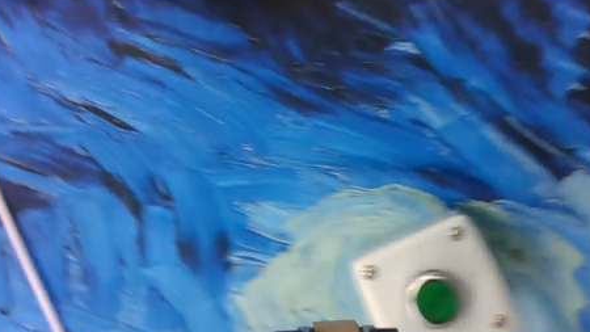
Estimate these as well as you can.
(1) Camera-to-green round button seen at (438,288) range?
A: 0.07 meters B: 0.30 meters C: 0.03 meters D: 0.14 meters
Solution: B: 0.30 meters
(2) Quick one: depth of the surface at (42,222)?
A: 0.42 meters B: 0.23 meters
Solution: A: 0.42 meters
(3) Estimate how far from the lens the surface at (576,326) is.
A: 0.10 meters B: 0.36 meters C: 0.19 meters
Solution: B: 0.36 meters
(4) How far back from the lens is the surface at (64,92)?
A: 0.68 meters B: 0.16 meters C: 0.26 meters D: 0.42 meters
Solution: D: 0.42 meters
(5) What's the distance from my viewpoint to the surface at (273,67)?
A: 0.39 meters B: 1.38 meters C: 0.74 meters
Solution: A: 0.39 meters
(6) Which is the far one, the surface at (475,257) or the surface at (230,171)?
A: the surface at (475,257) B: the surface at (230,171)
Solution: B: the surface at (230,171)
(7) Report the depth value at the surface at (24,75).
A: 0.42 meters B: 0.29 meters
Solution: A: 0.42 meters
